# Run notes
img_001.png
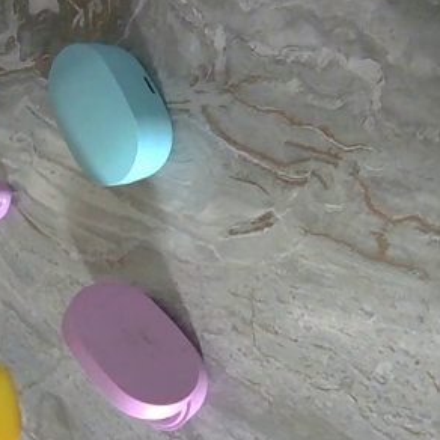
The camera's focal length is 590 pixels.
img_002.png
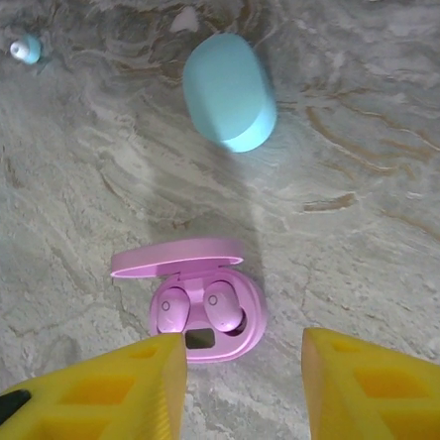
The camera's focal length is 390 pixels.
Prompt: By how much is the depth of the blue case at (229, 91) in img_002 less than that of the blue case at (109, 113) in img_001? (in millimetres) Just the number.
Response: 41

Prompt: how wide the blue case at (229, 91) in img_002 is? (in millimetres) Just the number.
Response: 41

